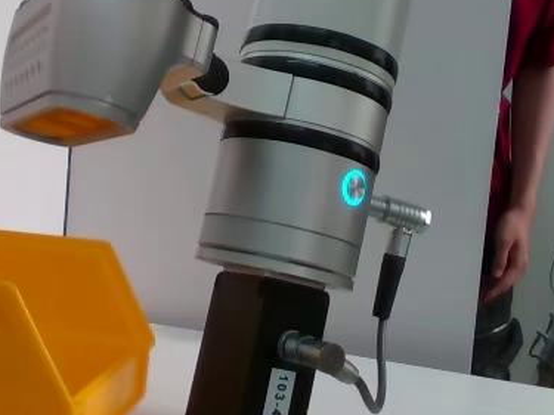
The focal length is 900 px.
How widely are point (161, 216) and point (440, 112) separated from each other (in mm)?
285

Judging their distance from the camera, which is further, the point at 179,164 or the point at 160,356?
the point at 179,164

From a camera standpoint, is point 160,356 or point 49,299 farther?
point 160,356

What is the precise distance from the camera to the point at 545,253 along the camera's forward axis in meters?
2.400

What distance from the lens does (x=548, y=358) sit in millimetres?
1986

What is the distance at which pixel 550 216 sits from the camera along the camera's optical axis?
7.768ft

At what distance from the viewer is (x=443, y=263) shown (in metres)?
0.827

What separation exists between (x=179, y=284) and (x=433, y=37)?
33.7cm

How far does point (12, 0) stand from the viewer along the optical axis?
0.768 m

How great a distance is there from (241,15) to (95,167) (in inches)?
8.13

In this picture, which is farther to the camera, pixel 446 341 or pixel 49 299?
pixel 446 341

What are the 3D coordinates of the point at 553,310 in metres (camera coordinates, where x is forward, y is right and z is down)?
(1.999, 0.617, 0.232)

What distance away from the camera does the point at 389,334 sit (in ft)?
2.766

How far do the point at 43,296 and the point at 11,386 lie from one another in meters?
0.132

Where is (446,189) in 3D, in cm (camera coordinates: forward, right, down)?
(81.9, 15.6, -1.6)

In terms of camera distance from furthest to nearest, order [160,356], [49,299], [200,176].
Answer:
[200,176]
[160,356]
[49,299]

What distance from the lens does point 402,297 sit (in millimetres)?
837

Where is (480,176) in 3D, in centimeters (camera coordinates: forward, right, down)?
(81.3, 18.6, -2.8)

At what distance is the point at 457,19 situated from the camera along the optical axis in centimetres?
80.3

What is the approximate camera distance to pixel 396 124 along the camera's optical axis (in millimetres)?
822

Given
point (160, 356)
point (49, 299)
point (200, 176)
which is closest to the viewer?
point (49, 299)

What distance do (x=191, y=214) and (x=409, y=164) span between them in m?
0.216

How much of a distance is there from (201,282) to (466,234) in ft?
0.844
